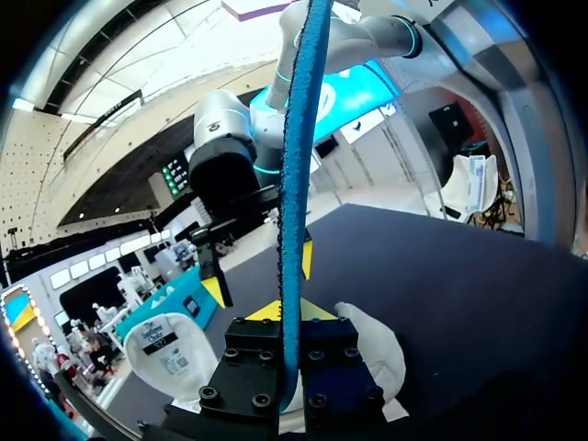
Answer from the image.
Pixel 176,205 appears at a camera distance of twenty-one feet.
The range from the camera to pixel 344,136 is fourteen feet.
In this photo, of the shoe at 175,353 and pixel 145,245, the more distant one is pixel 145,245.
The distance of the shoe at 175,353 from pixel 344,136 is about sixteen feet.
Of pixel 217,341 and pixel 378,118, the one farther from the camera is pixel 378,118.
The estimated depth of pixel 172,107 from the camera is thirteen feet.
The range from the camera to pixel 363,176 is fifteen feet.
